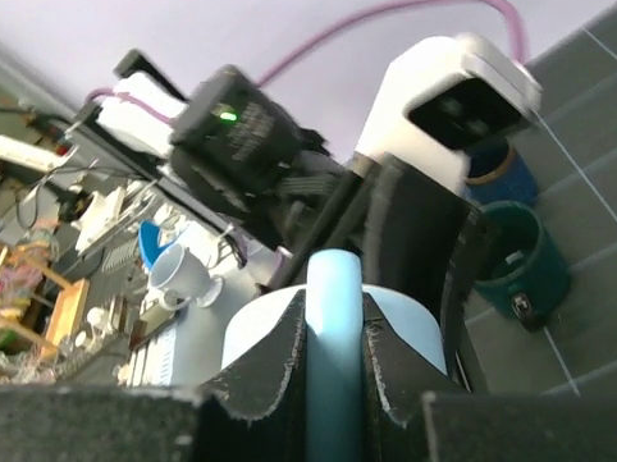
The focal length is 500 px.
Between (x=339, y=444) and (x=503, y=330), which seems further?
(x=503, y=330)

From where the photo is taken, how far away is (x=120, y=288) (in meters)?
3.143

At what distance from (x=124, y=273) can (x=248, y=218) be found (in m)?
3.131

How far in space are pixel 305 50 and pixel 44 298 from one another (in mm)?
3935

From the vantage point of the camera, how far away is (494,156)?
1.721 feet

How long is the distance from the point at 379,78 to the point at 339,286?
26.00 inches

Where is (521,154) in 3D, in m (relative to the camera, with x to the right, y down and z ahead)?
(0.261, -0.094, 0.599)

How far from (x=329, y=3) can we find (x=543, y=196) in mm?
364

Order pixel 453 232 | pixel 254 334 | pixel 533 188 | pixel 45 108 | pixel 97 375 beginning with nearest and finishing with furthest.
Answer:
pixel 254 334, pixel 453 232, pixel 533 188, pixel 45 108, pixel 97 375

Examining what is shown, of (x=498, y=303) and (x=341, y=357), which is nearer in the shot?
(x=341, y=357)

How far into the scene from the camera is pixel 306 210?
262 millimetres

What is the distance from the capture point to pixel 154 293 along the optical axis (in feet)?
3.244

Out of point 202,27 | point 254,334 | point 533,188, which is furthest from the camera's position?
point 202,27

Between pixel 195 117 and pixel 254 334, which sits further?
pixel 195 117

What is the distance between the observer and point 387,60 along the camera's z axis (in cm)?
70.9

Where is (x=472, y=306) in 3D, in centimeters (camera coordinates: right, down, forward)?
(17.7, 8.1, 52.6)

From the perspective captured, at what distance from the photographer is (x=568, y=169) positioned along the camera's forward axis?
1.771 ft

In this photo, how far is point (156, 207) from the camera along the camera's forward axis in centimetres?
117.7

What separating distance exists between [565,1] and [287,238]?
61.6 cm

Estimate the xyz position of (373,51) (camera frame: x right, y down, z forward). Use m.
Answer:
(0.091, -0.249, 0.699)

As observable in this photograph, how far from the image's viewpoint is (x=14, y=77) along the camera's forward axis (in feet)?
2.179

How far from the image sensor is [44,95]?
692 mm

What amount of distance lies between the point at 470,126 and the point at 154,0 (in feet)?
1.788
